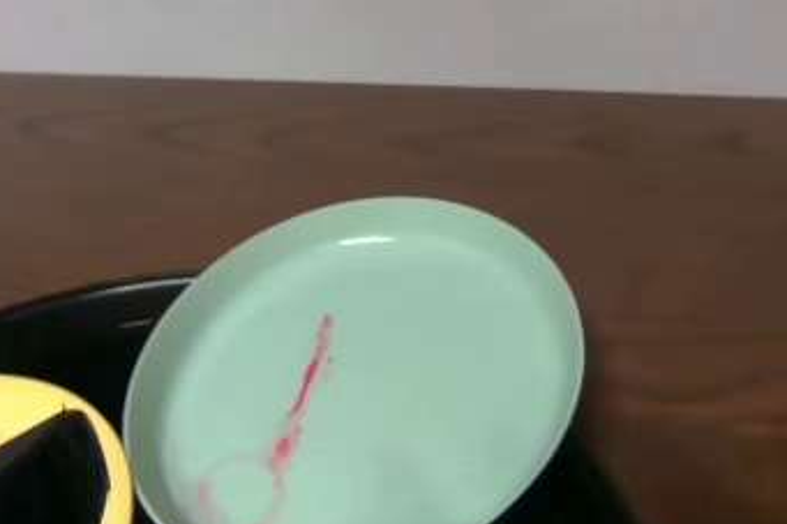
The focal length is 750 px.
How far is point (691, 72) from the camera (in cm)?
60.3
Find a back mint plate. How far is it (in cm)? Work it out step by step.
Pixel: (354, 384)
Endpoints: (135, 464), (577, 317)
Size in the image = sqrt((577 - 135)**2 + (464 - 317)**2) = 466 px
Physical size ~ 17.8 cm
Distance from the camera = focal length * physical size / size in the image = 750 * 17.8 / 466 = 28.6 cm
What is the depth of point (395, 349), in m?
0.320
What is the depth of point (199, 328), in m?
0.329
